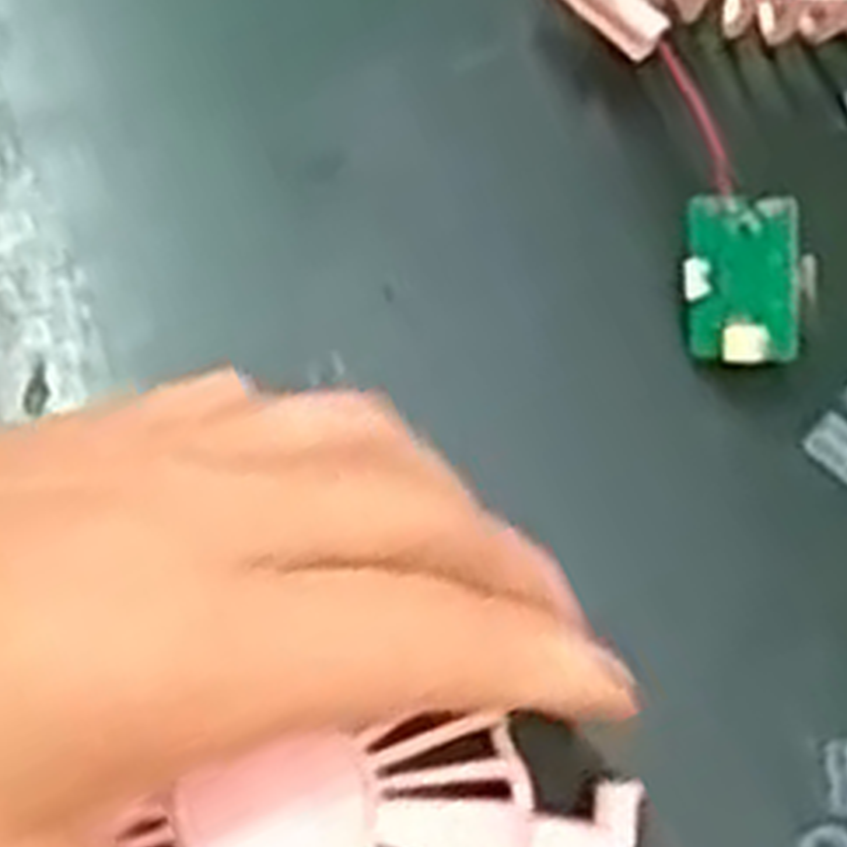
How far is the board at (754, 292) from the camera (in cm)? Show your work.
Edges: (739, 195), (739, 370)
True size ≈ 3.3 cm
Size in the image = 370 − 195 = 175 px
Focal length ≈ 2010 px
Depth = focal length × true size ÷ size in the image = 2010 × 3.3 ÷ 175 = 37.9 cm
